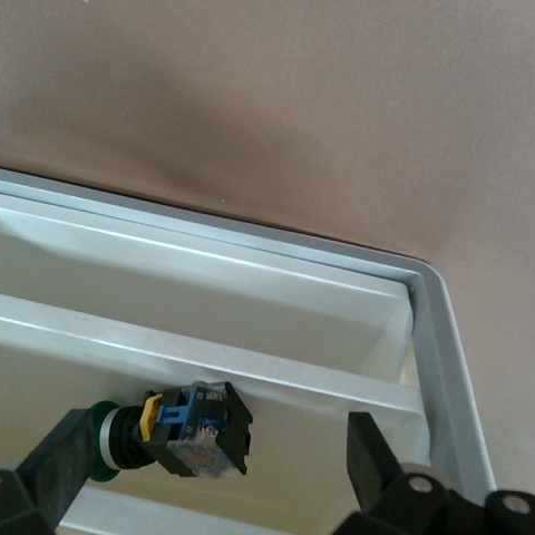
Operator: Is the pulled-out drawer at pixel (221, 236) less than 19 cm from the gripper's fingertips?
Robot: yes
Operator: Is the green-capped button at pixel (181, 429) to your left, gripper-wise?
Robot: yes
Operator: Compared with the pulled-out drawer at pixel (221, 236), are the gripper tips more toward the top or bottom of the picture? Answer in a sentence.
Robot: The gripper tips are closer to the bottom edge than the pulled-out drawer at pixel (221, 236).
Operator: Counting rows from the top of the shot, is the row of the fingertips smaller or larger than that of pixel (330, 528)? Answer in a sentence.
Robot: The row number is smaller for the fingertips.
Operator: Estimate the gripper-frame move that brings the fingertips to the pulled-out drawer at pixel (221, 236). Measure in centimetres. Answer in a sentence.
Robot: Measured from the fingertips in gripper coordinates, the pulled-out drawer at pixel (221, 236) lies 0.4 cm left, 7.5 cm up and 7.4 cm forward.
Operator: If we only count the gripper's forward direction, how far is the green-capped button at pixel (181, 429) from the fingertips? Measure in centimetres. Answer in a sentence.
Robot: The forward distance from the fingertips along the gripper's pointing direction to the green-capped button at pixel (181, 429) is 2.4 cm.
